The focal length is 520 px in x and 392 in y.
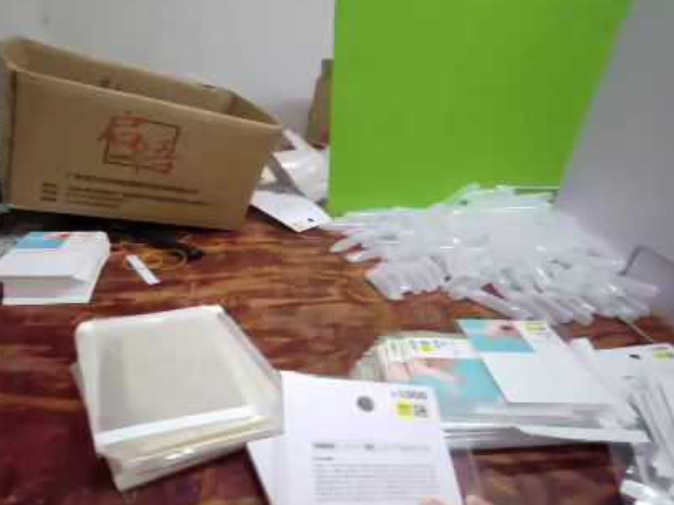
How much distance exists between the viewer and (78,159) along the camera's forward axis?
0.602m

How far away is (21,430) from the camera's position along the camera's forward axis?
1.181 ft

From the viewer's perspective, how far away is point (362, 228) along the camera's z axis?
0.783m

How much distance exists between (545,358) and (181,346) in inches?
12.16

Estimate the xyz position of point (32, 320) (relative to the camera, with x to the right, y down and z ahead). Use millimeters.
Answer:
(-310, 92, 502)

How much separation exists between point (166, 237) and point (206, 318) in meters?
0.294

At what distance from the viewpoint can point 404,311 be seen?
0.570 meters

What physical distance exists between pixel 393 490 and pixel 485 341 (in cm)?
26.9

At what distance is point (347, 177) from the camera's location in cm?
78.6

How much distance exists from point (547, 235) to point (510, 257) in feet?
0.247

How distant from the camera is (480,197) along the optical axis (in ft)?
2.590

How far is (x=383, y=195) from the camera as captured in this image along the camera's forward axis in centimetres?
80.7

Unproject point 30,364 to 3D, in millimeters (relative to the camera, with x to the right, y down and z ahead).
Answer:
(-274, 132, 435)

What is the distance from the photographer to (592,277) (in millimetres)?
635

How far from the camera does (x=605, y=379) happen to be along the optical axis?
0.428 meters

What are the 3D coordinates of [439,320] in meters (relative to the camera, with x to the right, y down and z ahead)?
(0.109, 0.099, 0.558)

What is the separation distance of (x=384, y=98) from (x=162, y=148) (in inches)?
12.30

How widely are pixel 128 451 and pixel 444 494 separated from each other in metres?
0.211
